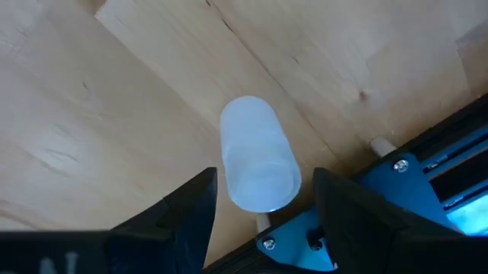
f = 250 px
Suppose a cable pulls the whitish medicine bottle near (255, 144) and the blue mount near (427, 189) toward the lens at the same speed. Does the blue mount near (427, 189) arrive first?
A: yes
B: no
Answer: B
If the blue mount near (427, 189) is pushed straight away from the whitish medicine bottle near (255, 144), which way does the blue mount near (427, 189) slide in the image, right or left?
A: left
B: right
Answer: B
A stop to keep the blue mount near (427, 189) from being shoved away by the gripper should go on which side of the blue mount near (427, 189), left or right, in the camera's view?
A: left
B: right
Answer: B
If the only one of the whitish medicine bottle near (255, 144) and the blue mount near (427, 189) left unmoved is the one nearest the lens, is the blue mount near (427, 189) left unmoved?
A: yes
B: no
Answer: B
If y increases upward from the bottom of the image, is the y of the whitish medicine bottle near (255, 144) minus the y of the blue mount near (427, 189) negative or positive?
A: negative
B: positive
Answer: B
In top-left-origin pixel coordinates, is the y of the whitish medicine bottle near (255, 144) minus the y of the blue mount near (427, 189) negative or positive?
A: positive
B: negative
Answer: B
